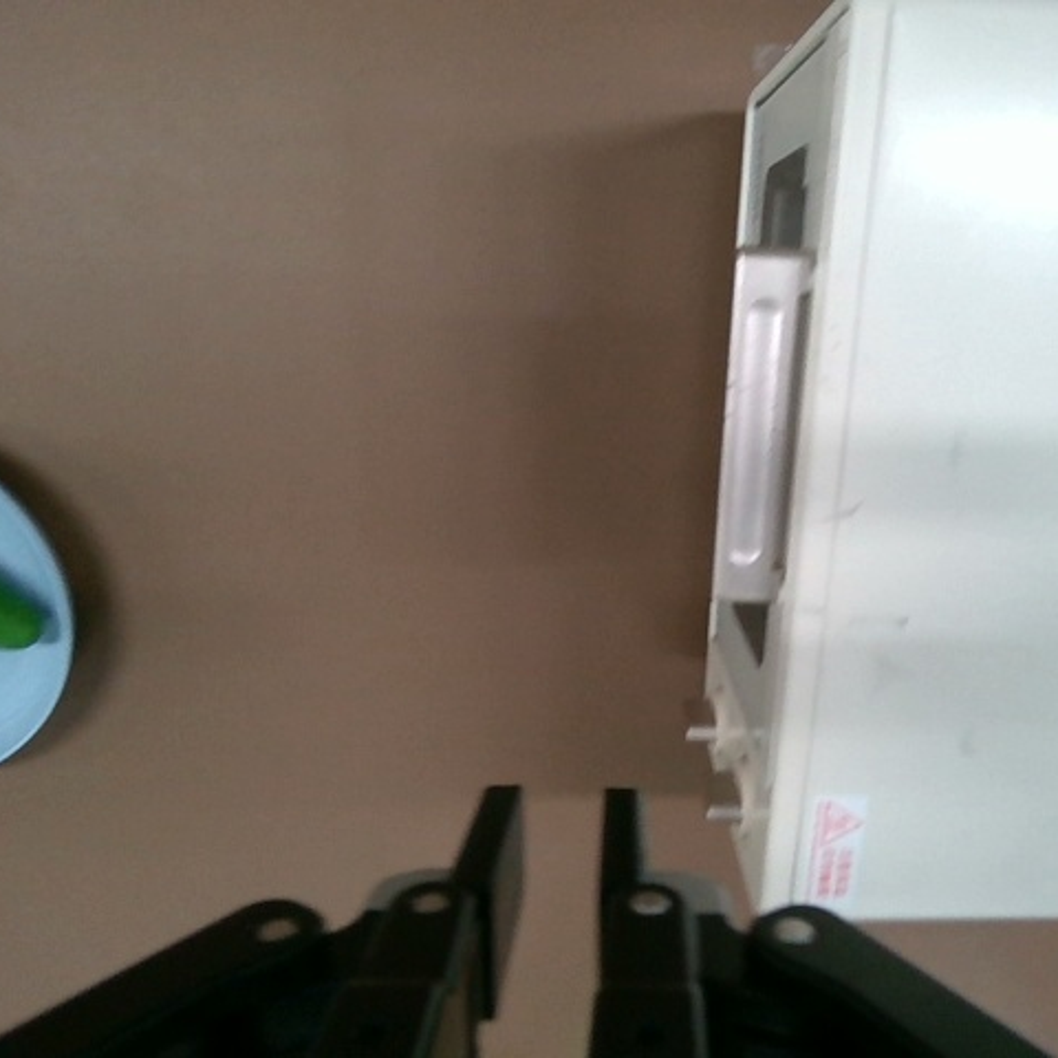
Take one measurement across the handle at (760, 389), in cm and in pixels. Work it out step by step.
Physical size ≈ 13.3 cm
Edge pixels: (739, 599), (774, 253)
Apparent size = √((774 − 739)² + (599 − 253)²) = 348 px
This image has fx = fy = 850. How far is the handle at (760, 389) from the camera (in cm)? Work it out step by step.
Distance from the camera = focal length × physical size / apparent size = 850 × 13.3 / 348 = 32.5 cm
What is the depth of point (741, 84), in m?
0.46
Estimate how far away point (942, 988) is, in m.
0.09
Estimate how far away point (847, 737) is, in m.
0.33
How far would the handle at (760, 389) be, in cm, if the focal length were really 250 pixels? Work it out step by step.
Distance from the camera = focal length × physical size / apparent size = 250 × 13.3 / 348 = 9.6 cm
